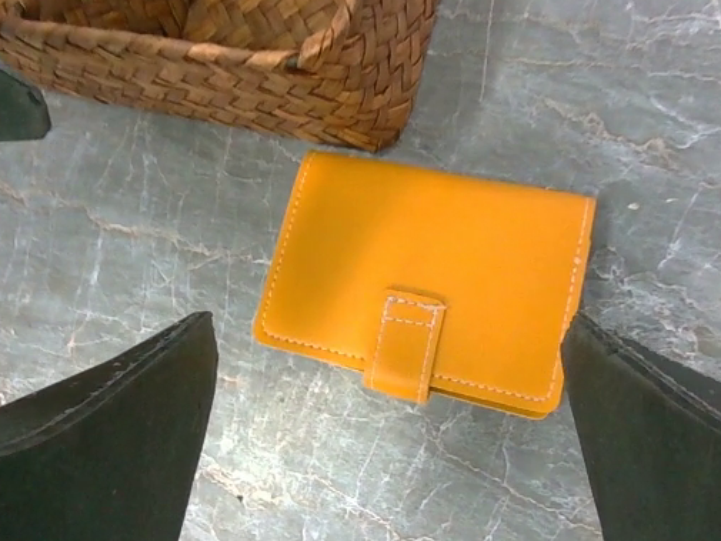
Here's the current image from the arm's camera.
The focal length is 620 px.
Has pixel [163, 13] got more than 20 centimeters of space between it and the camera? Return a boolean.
True
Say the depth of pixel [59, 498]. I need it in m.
0.082 meters
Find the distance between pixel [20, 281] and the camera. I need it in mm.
279 millimeters
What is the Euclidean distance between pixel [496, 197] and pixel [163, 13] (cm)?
15.6 centimeters
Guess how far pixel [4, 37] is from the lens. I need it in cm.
19.9 centimeters
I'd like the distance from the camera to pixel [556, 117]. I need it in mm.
220 millimeters
